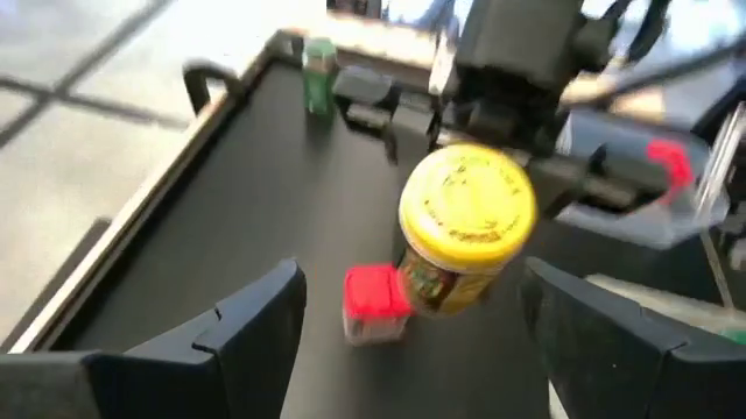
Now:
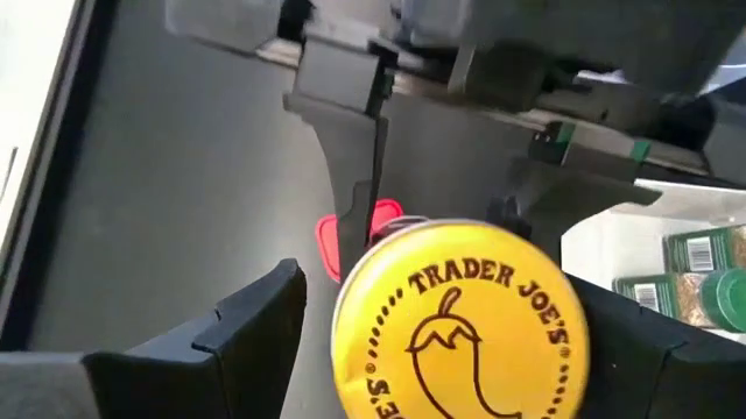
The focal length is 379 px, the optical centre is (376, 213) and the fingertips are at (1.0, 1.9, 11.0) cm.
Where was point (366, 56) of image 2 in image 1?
[427, 114]
